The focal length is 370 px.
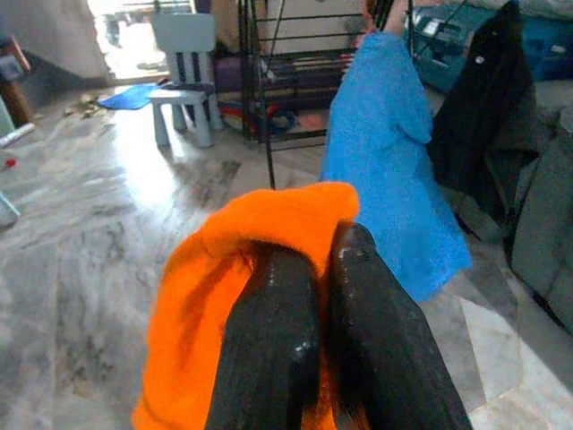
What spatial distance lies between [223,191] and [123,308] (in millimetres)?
677

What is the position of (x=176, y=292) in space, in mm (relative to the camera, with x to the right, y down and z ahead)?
(-31, 22, 99)

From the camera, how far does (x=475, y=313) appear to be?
1.066 m

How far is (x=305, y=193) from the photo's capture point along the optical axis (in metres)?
0.083

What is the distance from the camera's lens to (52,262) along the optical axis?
127.5 cm

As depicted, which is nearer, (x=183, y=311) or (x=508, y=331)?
(x=183, y=311)

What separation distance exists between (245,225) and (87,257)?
141.1cm

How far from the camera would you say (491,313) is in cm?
106.9

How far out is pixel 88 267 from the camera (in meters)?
1.250

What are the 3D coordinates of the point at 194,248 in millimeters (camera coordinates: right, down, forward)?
(-24, 9, 94)

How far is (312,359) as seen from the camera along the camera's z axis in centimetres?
5.9

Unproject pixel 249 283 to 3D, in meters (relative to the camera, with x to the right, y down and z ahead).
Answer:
(-0.007, 0.013, 0.068)

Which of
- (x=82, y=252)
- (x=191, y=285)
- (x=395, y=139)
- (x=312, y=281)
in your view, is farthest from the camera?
(x=82, y=252)

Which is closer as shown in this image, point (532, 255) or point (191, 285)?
point (191, 285)

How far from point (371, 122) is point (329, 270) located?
2.349ft

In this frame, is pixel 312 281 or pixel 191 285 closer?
pixel 312 281

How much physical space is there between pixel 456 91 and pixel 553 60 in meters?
0.512

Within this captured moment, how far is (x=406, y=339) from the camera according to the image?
0.058m

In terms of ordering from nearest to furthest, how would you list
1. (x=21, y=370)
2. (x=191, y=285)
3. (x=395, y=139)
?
(x=191, y=285) < (x=395, y=139) < (x=21, y=370)

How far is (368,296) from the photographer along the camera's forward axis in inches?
2.49

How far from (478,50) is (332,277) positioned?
0.911 metres

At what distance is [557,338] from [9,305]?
1622 mm

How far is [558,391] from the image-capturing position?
0.891 meters
